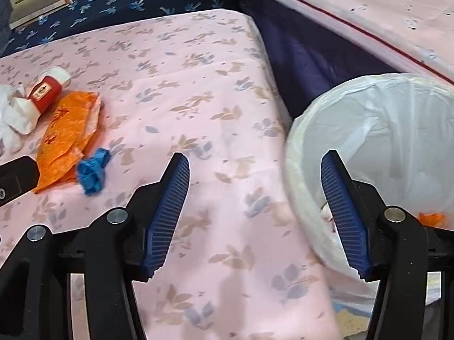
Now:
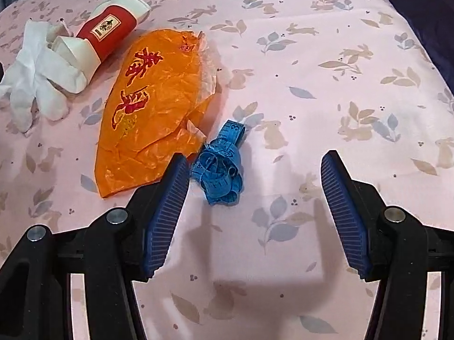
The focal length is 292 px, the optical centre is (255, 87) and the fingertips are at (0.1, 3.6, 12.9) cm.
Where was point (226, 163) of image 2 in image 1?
[90, 170]
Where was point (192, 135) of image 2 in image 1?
[76, 155]
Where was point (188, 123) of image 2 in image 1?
[75, 148]
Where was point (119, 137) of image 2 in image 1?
[43, 158]
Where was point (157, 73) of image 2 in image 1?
[63, 120]
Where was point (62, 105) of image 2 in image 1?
[17, 142]
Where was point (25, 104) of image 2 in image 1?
out of view
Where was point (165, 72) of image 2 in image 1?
[67, 119]
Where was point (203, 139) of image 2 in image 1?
[81, 157]
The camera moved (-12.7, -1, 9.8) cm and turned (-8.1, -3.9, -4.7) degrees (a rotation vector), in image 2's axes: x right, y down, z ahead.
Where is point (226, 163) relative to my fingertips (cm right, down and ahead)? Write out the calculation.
In image 1: (90, 170)
Lens distortion: too large to triangulate
Estimated depth ≈ 15.5 cm
Right of the camera = (x − centre x) × depth / focal length = (226 − 255) × 15.5 / 292 = -1.5 cm
Down from the camera = (y − centre y) × depth / focal length = (163 − 87) × 15.5 / 292 = 4.0 cm
From the fingertips = (right, down, depth) − fingertips = (-1.5, 4.0, 15.5) − (0.1, 3.6, 12.9) = (-1.6, 0.4, 2.6) cm
Between the fingers? no
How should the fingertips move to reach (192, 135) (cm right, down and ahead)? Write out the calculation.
In image 1: (76, 155)
Lens distortion: too large to triangulate
Estimated depth ≈ 16.1 cm
Right of the camera = (x − centre x) × depth / focal length = (192 − 255) × 16.1 / 292 = -3.5 cm
Down from the camera = (y − centre y) × depth / focal length = (135 − 87) × 16.1 / 292 = 2.6 cm
From the fingertips = (right, down, depth) − fingertips = (-3.5, 2.6, 16.1) − (0.1, 3.6, 12.9) = (-3.6, -1.0, 3.2) cm
Between the fingers? no
